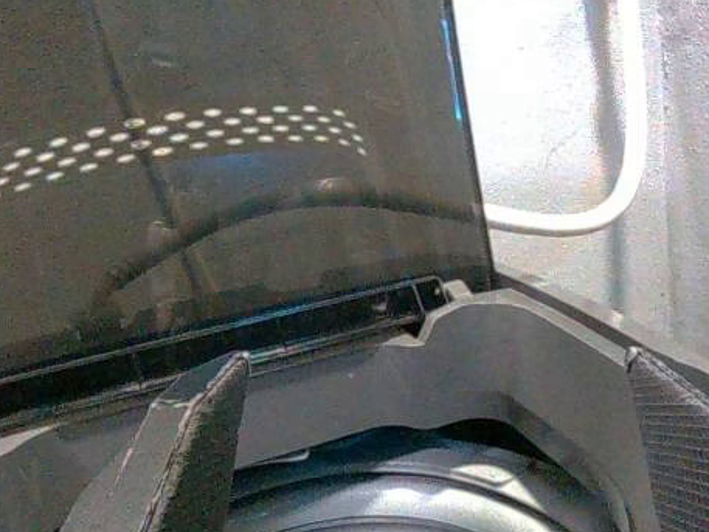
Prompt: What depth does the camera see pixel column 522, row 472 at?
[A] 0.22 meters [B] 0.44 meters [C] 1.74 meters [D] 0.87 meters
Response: [B]

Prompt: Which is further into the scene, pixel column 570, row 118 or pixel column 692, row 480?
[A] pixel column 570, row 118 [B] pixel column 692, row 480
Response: [A]

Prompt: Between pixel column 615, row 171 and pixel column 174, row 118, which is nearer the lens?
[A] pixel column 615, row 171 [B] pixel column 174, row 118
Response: [B]

